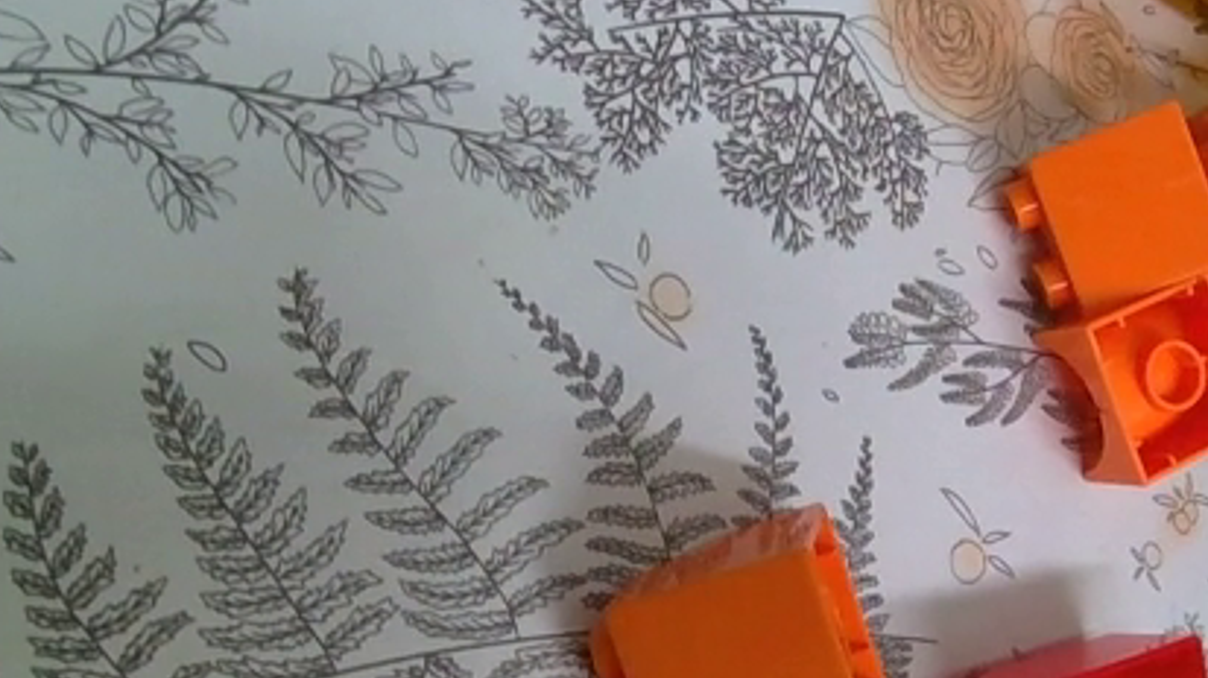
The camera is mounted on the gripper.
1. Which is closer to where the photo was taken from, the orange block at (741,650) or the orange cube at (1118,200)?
the orange block
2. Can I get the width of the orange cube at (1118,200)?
1.2 inches
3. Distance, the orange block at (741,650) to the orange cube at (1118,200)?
4.5 inches
